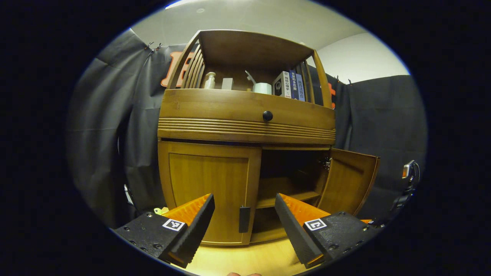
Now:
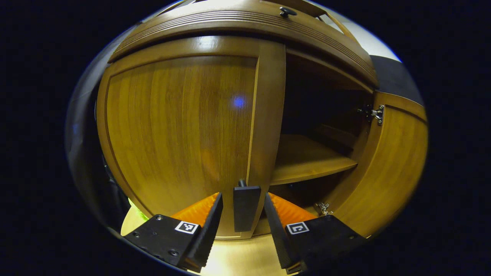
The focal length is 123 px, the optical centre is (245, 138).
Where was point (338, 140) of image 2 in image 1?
[307, 179]
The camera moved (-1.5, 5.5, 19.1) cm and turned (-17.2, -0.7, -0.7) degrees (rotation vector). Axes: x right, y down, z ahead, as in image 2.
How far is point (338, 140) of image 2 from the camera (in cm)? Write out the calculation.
Match in image 1: (307, 179)
Lens distortion: too large to triangulate
Estimated depth ≈ 29.7 cm
